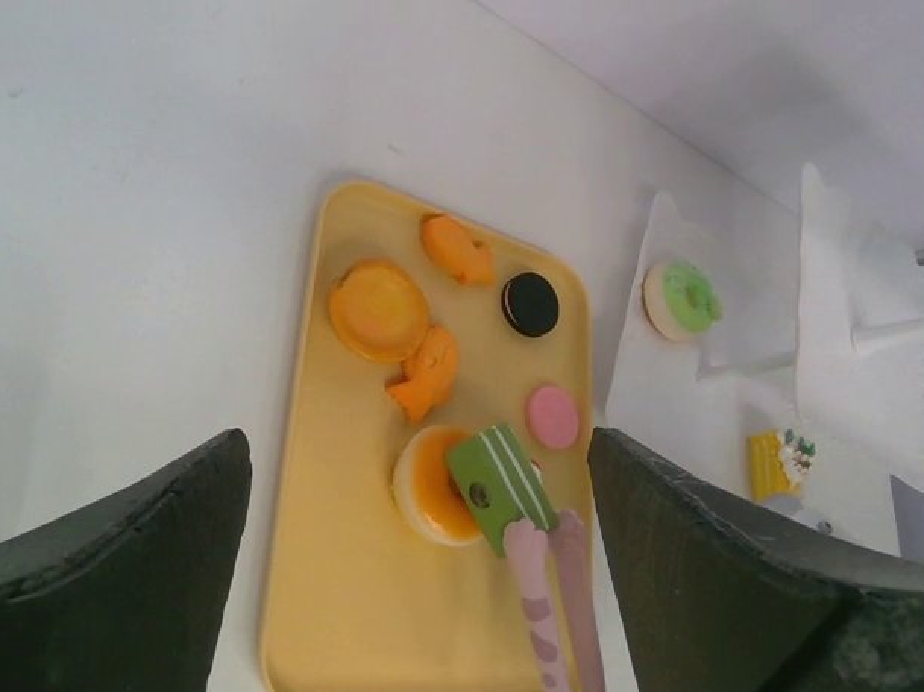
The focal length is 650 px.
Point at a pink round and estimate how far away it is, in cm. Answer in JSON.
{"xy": [550, 405], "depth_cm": 45.9}
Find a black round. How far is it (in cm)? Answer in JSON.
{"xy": [528, 292], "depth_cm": 46.8}
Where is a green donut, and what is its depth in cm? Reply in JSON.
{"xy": [689, 289], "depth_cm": 54.6}
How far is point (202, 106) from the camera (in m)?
0.377
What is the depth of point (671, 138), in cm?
63.8
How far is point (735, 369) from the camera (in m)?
0.560
